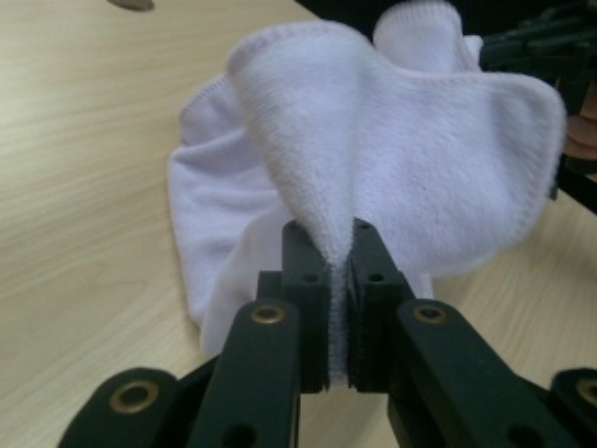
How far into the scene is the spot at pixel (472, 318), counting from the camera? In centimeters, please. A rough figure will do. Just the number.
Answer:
28
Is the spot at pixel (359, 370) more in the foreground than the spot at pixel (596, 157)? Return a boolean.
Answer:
True
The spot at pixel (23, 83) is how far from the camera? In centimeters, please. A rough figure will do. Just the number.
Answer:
27
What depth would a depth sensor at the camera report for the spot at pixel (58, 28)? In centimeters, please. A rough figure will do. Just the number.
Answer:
32
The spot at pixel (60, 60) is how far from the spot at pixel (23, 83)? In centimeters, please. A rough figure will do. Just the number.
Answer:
4
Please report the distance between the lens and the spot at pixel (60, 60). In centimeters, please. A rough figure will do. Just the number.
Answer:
30
